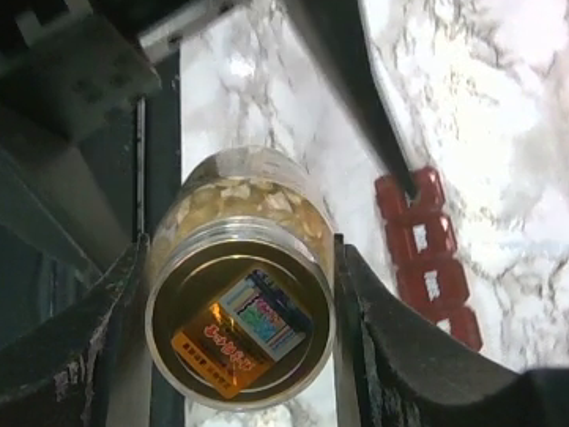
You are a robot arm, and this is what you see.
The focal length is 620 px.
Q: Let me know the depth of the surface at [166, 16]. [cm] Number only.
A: 19.7
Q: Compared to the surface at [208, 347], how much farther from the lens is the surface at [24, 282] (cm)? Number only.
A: 34.2
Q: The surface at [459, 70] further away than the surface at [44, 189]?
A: Yes.
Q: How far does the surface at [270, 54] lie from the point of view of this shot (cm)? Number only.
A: 43.9
